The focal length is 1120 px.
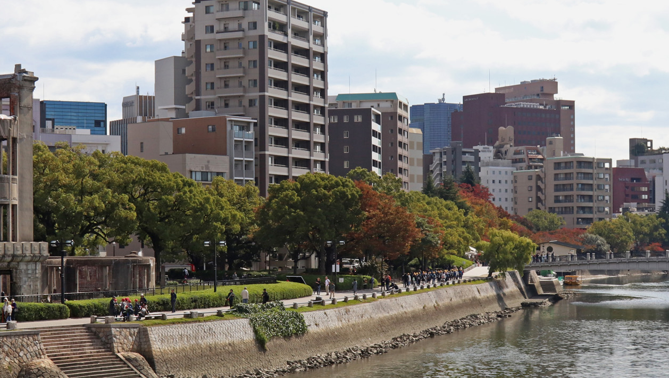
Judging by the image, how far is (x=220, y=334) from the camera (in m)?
66.6

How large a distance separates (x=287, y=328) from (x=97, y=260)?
533 inches

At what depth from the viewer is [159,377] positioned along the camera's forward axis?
59.5 metres

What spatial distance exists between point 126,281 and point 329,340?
14.9m

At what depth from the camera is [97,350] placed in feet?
191

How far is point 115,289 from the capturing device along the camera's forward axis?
248 ft

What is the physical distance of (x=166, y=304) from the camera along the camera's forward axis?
7125 centimetres

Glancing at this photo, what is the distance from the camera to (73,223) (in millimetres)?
77262

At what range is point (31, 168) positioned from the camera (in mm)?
69662

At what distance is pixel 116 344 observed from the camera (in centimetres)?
5905

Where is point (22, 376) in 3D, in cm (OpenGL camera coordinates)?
(-1511, -908, -5333)

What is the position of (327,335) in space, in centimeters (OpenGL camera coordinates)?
(-52, -1040, -7956)

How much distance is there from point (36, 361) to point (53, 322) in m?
7.15

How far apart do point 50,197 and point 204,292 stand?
1252 centimetres

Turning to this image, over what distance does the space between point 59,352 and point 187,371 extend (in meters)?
8.30

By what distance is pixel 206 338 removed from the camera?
6488cm

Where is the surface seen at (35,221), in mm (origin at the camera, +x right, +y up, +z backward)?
(-21065, -2287, -78016)

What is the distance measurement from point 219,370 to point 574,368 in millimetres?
25328
